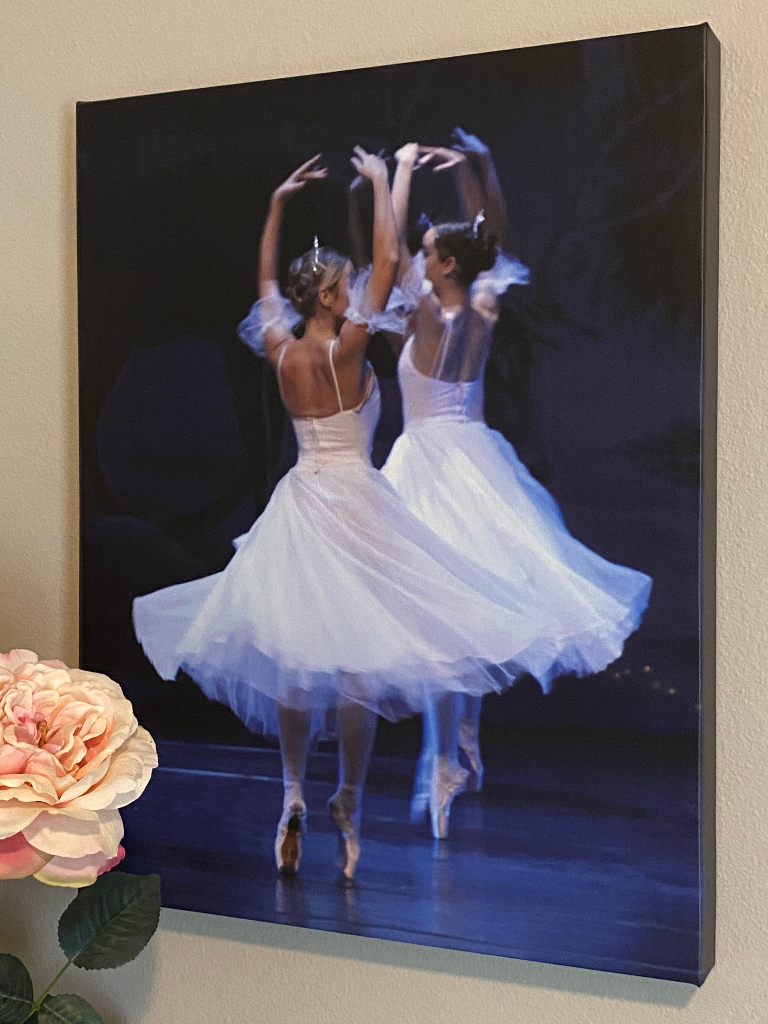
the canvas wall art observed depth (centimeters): 91.3
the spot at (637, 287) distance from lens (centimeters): 86.8
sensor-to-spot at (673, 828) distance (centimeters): 86.4
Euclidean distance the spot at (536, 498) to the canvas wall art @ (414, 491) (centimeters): 7.3
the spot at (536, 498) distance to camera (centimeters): 88.9
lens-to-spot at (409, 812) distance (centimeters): 91.4
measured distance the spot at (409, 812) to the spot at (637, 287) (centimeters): 32.9
